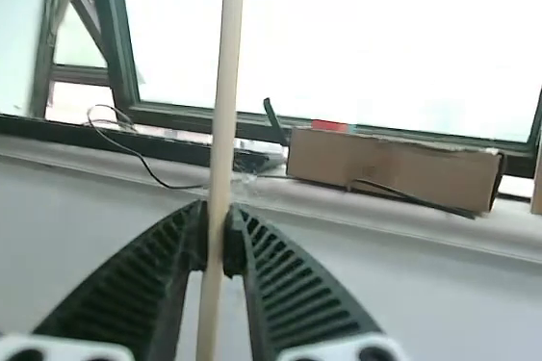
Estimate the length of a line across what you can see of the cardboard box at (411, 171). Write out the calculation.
Actual size ≈ 17.3 cm
Opposite edges: (289, 157), (499, 182)
Apparent size = sqrt((499 - 289)^2 + (182 - 157)^2) = 211 px
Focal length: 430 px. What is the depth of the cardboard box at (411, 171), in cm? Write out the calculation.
Distance = focal length * actual size / apparent size = 430 * 17.3 / 211 = 35.3 cm
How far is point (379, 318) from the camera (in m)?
0.404
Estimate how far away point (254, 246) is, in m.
0.107
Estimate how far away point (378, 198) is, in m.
0.379
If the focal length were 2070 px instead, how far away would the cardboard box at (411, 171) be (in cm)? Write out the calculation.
Distance = focal length * actual size / apparent size = 2070 * 17.3 / 211 = 169.7 cm
